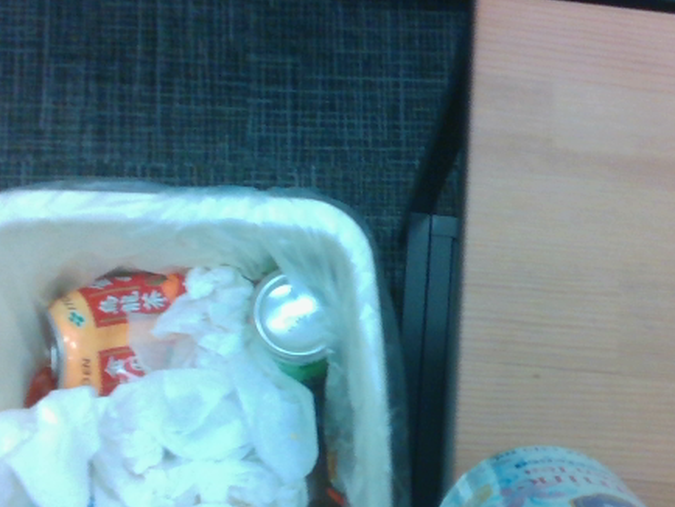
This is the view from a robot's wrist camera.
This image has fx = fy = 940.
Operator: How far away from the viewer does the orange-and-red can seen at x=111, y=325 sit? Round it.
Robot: 0.57 meters
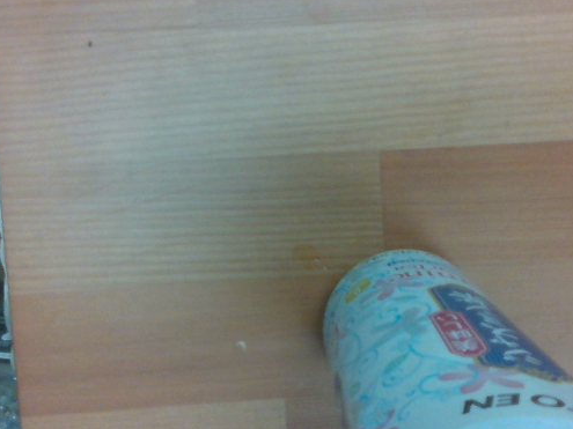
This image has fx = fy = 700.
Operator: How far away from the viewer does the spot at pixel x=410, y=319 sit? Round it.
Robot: 0.17 meters
